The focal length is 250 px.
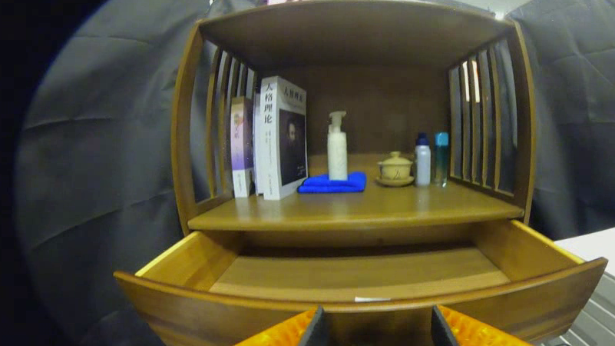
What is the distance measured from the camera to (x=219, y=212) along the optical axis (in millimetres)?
414

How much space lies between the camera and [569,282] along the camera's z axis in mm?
109

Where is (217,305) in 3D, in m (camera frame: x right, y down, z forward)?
(-0.081, 0.115, 0.168)

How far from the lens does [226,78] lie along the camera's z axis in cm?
47.6

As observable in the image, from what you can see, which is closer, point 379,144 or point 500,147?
point 500,147

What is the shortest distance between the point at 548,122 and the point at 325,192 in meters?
1.111

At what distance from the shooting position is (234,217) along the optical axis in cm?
37.5

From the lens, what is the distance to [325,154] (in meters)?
0.660

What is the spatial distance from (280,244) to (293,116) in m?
0.310

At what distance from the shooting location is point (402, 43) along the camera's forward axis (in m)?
0.447

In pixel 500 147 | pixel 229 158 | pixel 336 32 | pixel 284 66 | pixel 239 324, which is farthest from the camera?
pixel 284 66

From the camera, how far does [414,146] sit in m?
0.628

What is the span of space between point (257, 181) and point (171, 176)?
0.577 meters

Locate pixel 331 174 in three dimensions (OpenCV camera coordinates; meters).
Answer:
(0.053, 0.003, 0.565)

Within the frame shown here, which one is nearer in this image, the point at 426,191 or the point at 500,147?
the point at 500,147

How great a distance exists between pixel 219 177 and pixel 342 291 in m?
0.339

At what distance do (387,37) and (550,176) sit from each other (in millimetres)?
1026

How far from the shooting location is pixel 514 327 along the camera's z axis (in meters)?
0.124

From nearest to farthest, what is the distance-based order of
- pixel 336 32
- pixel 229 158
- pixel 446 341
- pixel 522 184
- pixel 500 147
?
pixel 446 341 < pixel 522 184 < pixel 500 147 < pixel 336 32 < pixel 229 158

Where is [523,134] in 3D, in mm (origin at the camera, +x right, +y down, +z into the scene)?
(311, -82, 270)

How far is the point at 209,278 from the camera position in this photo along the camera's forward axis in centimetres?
36.4

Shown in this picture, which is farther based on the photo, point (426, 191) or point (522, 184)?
point (426, 191)

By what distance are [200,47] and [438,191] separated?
556mm
